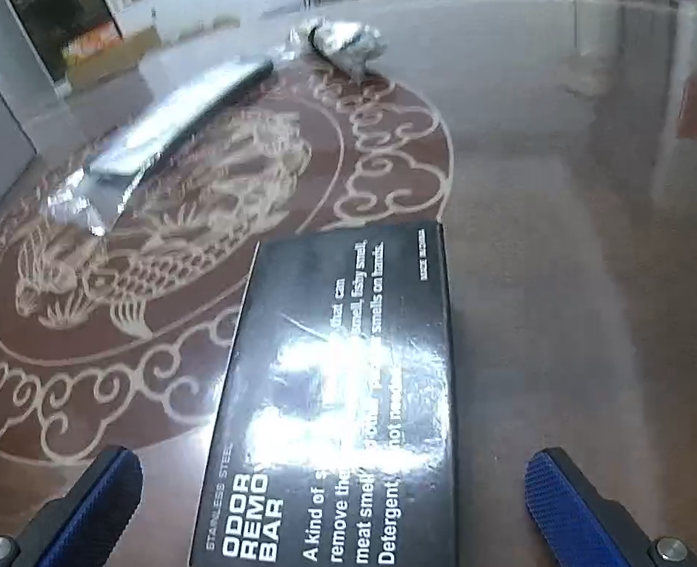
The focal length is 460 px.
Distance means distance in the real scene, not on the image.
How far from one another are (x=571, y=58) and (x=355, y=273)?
241 mm

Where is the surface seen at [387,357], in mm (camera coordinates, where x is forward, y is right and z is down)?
(94, 8, 15)

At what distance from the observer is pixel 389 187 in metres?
0.18

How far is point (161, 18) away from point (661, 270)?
3054 millimetres

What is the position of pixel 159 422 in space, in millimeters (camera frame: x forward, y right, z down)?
(131, -60, 43)

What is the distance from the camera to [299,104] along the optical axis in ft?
0.83

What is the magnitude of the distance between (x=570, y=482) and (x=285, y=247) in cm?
9.3

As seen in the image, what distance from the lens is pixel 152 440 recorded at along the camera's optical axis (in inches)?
4.98

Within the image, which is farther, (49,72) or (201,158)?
(49,72)

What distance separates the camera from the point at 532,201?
160mm

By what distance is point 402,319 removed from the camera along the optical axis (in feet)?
0.33

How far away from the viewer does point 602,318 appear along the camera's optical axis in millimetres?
121

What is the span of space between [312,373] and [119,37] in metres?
3.18

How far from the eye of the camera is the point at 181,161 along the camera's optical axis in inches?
9.47

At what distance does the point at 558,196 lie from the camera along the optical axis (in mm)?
159

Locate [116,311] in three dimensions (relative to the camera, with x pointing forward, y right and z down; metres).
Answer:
(0.170, -0.095, 0.010)

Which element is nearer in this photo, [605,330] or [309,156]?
[605,330]

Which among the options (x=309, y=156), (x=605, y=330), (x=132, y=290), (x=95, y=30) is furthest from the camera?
(x=95, y=30)

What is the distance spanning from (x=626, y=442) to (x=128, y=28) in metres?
3.22

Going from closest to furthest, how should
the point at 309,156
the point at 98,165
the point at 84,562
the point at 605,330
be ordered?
the point at 84,562 → the point at 605,330 → the point at 309,156 → the point at 98,165

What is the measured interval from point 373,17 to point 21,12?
3522mm

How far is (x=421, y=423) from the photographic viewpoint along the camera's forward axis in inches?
3.25

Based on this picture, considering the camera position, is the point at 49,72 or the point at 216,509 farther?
the point at 49,72
